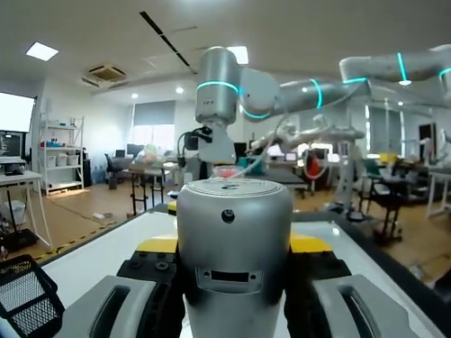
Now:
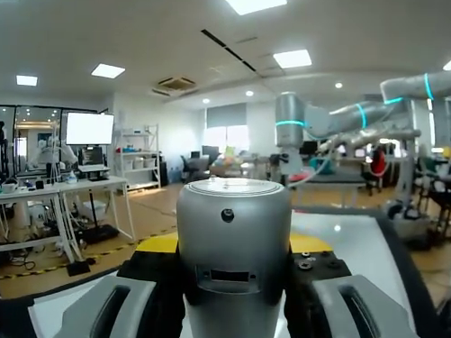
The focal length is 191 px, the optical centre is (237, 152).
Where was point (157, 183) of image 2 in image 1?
[81, 183]
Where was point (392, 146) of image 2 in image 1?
[325, 151]
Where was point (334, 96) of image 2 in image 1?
hidden
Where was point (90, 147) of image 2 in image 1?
[9, 135]
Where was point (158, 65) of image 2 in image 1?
[91, 50]
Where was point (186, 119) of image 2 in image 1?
[114, 114]
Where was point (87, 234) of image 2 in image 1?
[8, 240]
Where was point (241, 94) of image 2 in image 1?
[171, 90]
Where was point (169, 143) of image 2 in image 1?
[94, 140]
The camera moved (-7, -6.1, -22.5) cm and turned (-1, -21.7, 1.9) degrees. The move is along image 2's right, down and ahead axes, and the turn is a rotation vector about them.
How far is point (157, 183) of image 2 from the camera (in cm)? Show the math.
Same point in image 1: (81, 183)
Lens distortion: too large to triangulate
Depth by eye ≈ 482.6 cm
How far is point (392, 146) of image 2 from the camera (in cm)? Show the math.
Same point in image 1: (325, 151)
Lens distortion: too large to triangulate
Depth by eye ≈ 384.5 cm
